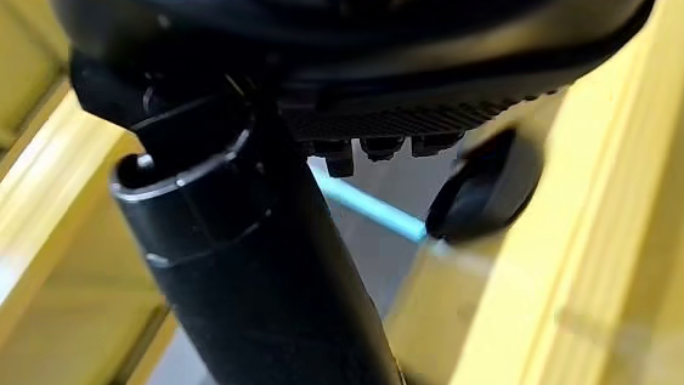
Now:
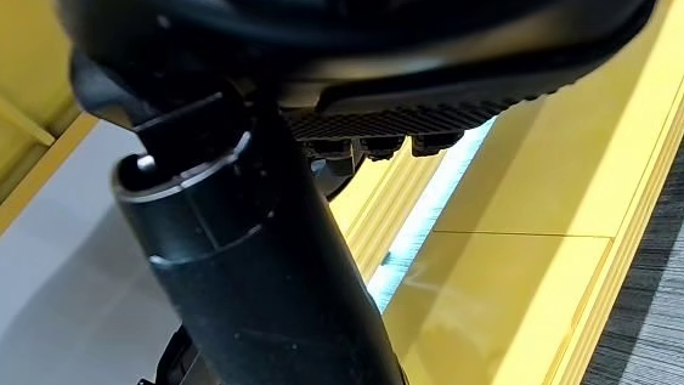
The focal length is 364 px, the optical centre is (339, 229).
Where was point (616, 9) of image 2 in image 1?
on the gripper
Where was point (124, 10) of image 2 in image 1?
on the gripper
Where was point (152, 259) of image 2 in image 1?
on the gripper
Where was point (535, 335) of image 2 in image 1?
out of view
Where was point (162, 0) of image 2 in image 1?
on the gripper
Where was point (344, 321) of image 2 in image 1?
on the gripper
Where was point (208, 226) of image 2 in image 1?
on the gripper
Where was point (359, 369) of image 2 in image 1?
on the gripper
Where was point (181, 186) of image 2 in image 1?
on the gripper
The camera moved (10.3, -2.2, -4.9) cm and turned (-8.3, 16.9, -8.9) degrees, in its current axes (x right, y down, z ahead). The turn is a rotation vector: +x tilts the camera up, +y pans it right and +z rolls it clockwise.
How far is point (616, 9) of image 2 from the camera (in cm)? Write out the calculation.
In image 1: it moves with the camera, so can't triangulate
Depth: about 4.7 cm
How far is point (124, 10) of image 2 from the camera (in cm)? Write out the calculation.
In image 1: it moves with the camera, so can't triangulate
Depth: about 4.6 cm
